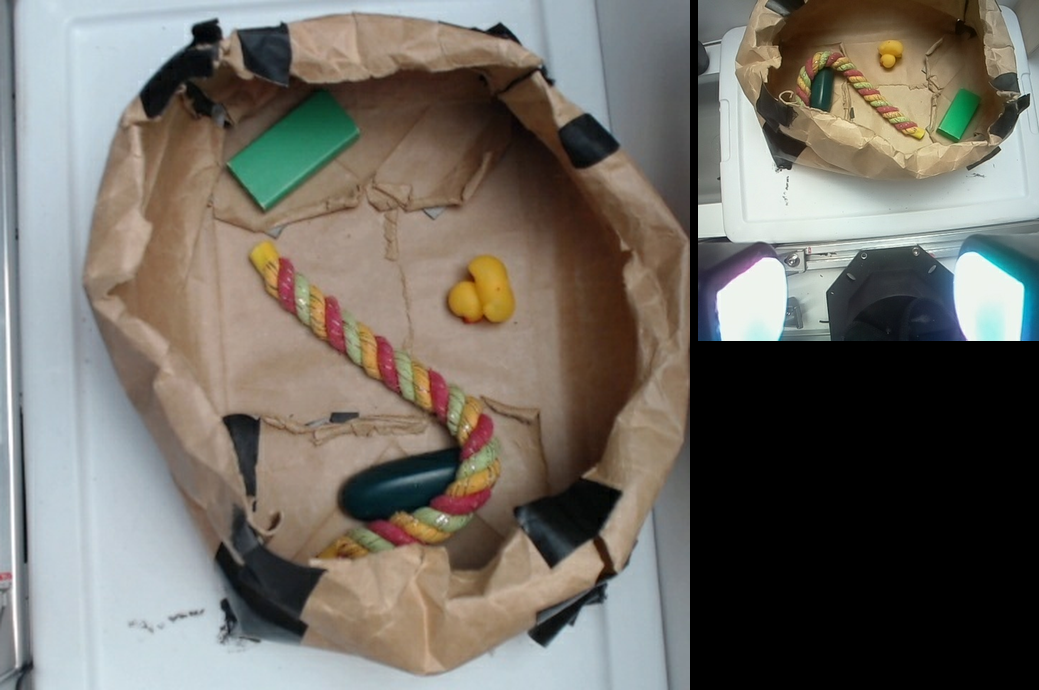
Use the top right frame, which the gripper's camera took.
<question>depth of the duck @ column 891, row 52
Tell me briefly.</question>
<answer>Maybe 29.0 cm.</answer>
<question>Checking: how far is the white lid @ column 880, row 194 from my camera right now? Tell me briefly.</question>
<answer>28.9 cm or so.</answer>
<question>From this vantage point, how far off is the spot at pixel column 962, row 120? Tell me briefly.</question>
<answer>It's about 28.2 cm away.</answer>
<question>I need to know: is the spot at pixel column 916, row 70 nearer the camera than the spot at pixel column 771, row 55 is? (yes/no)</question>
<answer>no</answer>
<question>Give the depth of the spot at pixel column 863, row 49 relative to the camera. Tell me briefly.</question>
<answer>It's about 30.5 cm away.</answer>
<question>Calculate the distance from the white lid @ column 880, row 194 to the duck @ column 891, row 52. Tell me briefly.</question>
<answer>Estimated: 17.7 cm.</answer>
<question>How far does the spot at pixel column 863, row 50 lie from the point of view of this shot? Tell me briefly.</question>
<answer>The camera is 30.5 cm from the spot at pixel column 863, row 50.</answer>
